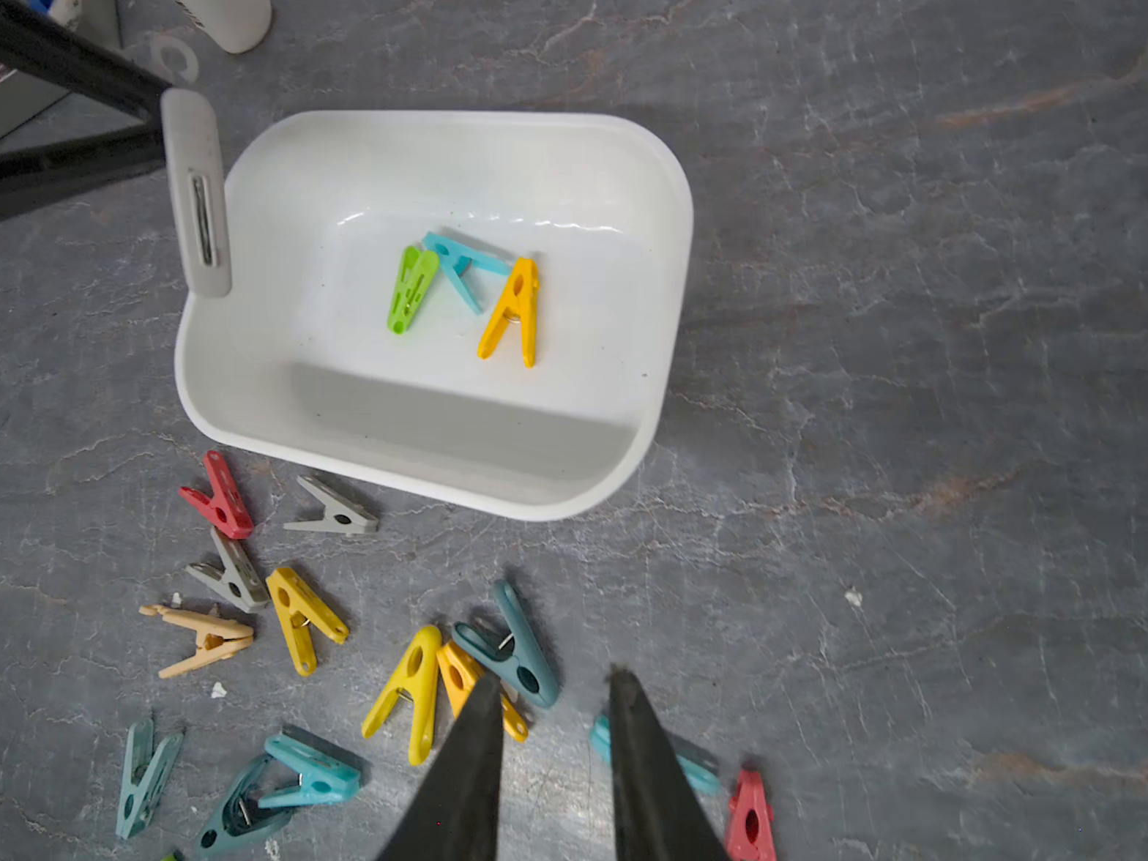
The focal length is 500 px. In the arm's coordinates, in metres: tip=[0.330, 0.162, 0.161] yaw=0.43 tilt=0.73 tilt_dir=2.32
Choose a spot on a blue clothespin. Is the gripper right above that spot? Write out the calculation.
Blue clothespin: at (517, 663)
Going straight down, the gripper lands at: (631, 614)
Error right in the picture ≈ -0.051 m
Error up in the picture ≈ -0.021 m
Picture right, in the arm's axes = (cos(yaw), sin(yaw)) = (cos(0.43), sin(0.43)) = (0.909, 0.417)
Picture up, in the arm's axes = (-sin(yaw), cos(yaw)) = (-0.417, 0.909)
Move = error right · picture right + error up · picture up = -0.051 · (0.909, 0.417) + (-0.021) · (-0.417, 0.909) = (-0.038, -0.040) m
New position = tip + move = (0.330, 0.162) + (-0.038, -0.040) = (0.292, 0.122) m
Distance to move = √((-0.038)² + (-0.040)²) = 0.055 m
Lined up (within 0.02 m)? 0.055 ≥ 0.02, so no
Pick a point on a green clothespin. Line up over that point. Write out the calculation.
Green clothespin: at (420, 261)
Going straight down, the gripper lands at: (631, 614)
Error right in the picture ≈ -0.111 m
Error up in the picture ≈ 0.176 m
Picture right, in the arm's axes = (cos(yaw), sin(yaw)) = (cos(0.43), sin(0.43)) = (0.909, 0.417)
Picture up, in the arm's axes = (-sin(yaw), cos(yaw)) = (-0.417, 0.909)
Move = error right · picture right + error up · picture up = -0.111 · (0.909, 0.417) + 0.176 · (-0.417, 0.909) = (-0.174, 0.114) m
New position = tip + move = (0.330, 0.162) + (-0.174, 0.114) = (0.156, 0.276) m
Distance to move = √((-0.174)² + 0.114²) = 0.208 m
Lined up already (within 0.02 m)? 0.208 ≥ 0.02, so no
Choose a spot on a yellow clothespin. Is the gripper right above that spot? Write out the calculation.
Yellow clothespin: at (298, 605)
Going straight down, the gripper lands at: (631, 614)
Error right in the picture ≈ -0.180 m
Error up in the picture ≈ -0.001 m
Picture right, in the arm's axes = (cos(yaw), sin(yaw)) = (cos(0.43), sin(0.43)) = (0.909, 0.417)
Picture up, in the arm's axes = (-sin(yaw), cos(yaw)) = (-0.417, 0.909)
Move = error right · picture right + error up · picture up = -0.180 · (0.909, 0.417) + (-0.001) · (-0.417, 0.909) = (-0.163, -0.076) m
New position = tip + move = (0.330, 0.162) + (-0.163, -0.076) = (0.167, 0.086) m
Distance to move = √((-0.163)² + (-0.076)²) = 0.180 m
Lined up (within 0.02 m)? 0.180 ≥ 0.02, so no
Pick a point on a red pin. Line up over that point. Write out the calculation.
Red pin: at (220, 507)
Going straight down, the gripper lands at: (631, 614)
Error right in the picture ≈ -0.241 m
Error up in the picture ≈ 0.049 m
Picture right, in the arm's axes = (cos(yaw), sin(yaw)) = (cos(0.43), sin(0.43)) = (0.909, 0.417)
Picture up, in the arm's axes = (-sin(yaw), cos(yaw)) = (-0.417, 0.909)
Move = error right · picture right + error up · picture up = -0.241 · (0.909, 0.417) + 0.049 · (-0.417, 0.909) = (-0.240, -0.056) m
New position = tip + move = (0.330, 0.162) + (-0.240, -0.056) = (0.090, 0.106) m
Distance to move = √((-0.240)² + (-0.056)²) = 0.246 m
Lined up already (within 0.02 m)? 0.246 ≥ 0.02, so no
